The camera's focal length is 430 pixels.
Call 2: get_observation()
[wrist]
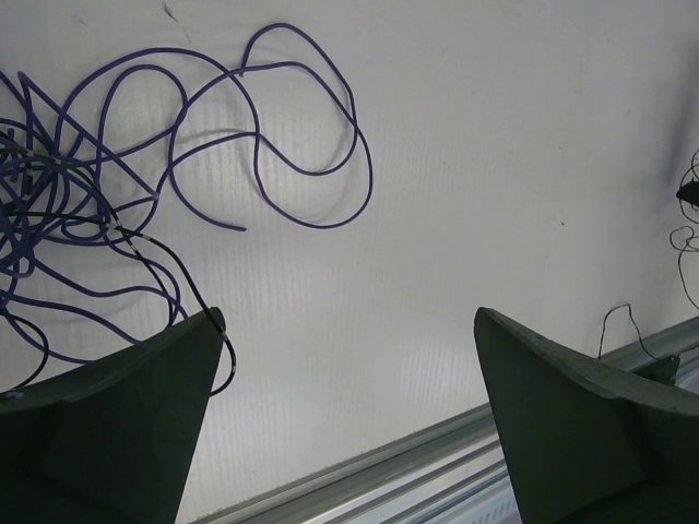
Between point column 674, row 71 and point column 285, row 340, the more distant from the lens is point column 674, row 71.
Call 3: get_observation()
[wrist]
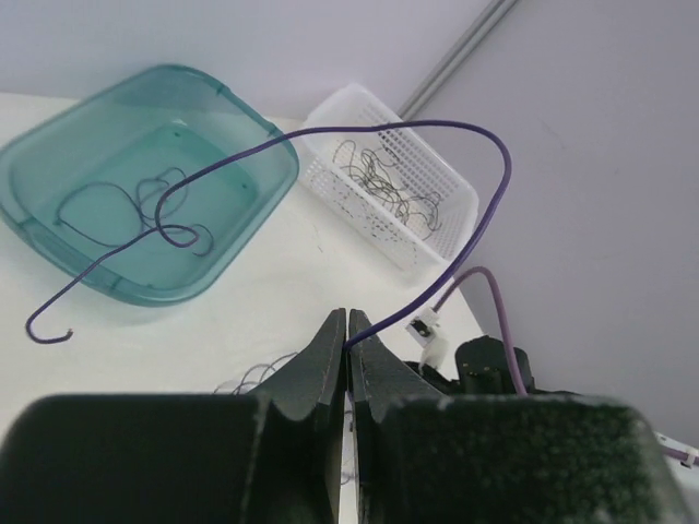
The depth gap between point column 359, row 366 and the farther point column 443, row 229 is 77.7 centimetres.
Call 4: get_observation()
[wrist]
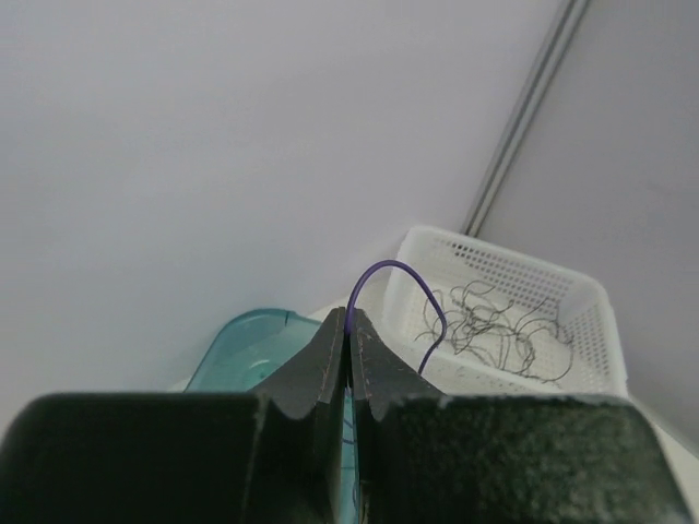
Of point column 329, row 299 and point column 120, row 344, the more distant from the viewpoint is point column 329, row 299.
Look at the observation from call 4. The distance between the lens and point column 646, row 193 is 63.4 centimetres.
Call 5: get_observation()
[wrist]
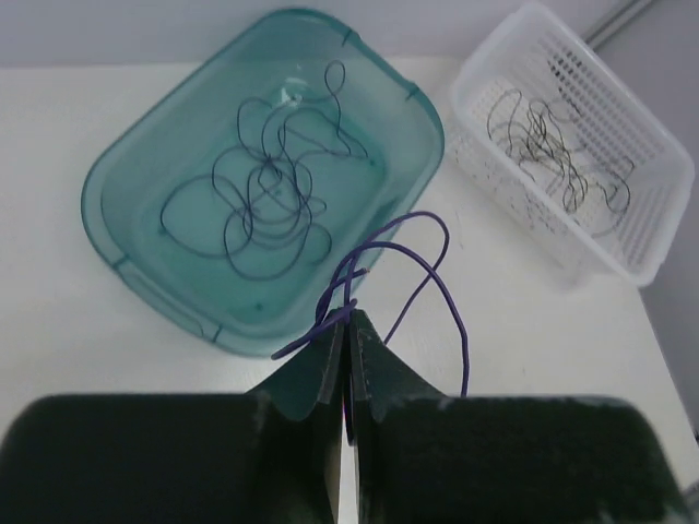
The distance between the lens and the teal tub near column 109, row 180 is 37.1 centimetres.
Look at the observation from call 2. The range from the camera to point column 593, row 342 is 45.8 centimetres.
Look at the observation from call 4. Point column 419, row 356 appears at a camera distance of 60.2 centimetres.
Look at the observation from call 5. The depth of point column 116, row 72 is 47.5 centimetres.
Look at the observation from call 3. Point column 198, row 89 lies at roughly 64.5 centimetres from the camera.
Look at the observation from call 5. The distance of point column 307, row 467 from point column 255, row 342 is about 34.0 centimetres.
